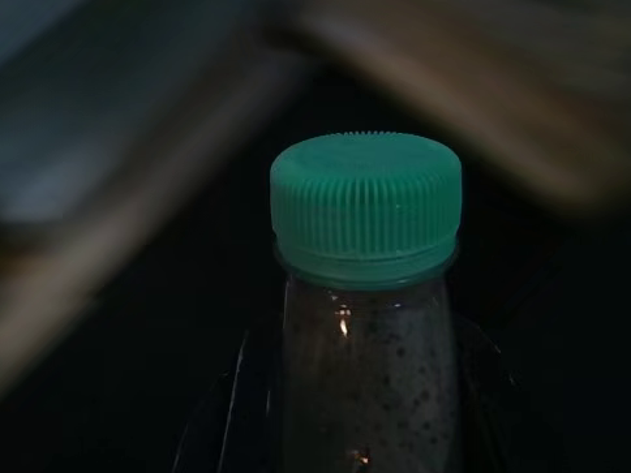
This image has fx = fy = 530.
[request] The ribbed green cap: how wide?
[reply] Approx. 3 centimeters
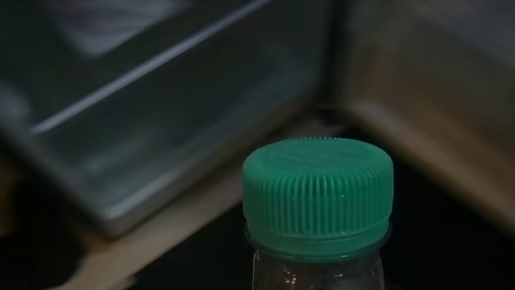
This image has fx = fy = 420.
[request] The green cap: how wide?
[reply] Approx. 3 centimeters
